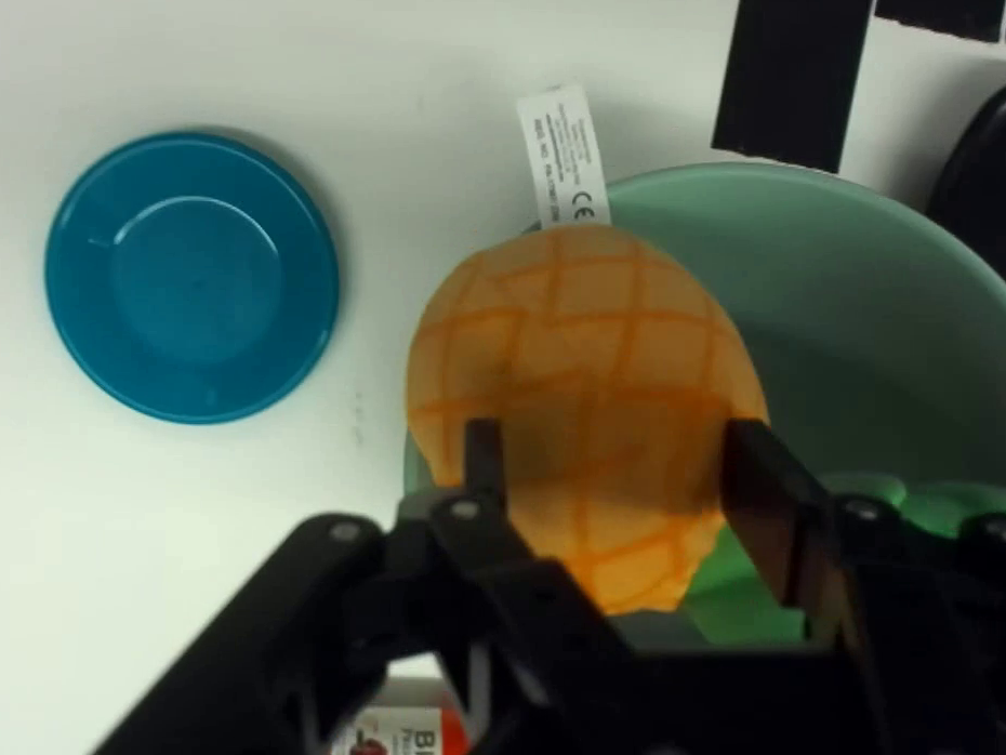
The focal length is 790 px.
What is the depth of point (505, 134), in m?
0.281
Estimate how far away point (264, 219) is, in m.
0.265
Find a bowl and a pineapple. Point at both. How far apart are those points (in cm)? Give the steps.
Bowl: at (892, 355), depth ≈ 25.0 cm
Pineapple: at (590, 333), depth ≈ 16.8 cm
Gap across the image ≈ 10.8 cm
Depth gap = 25.0 − 16.8 = 8.2 cm
Distance = √(gap across the image² + depth gap²) = √(10.8² + 8.2²) = 13.6 cm
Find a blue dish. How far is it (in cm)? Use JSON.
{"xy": [196, 279], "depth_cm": 26.9}
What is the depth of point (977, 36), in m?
0.291
